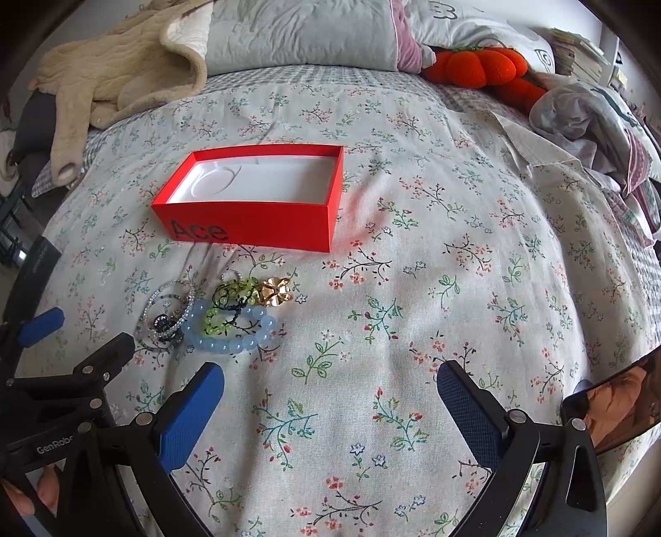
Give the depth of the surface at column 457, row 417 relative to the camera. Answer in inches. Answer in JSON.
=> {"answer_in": 3.3}
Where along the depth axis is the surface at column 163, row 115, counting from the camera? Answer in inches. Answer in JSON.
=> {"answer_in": 14.7}
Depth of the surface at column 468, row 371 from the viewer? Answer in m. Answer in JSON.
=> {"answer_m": 0.174}
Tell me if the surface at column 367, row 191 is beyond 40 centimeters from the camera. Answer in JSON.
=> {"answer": false}
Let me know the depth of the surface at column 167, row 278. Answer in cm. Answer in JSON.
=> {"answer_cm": 22.2}
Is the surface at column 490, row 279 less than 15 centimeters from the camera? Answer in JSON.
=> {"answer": false}
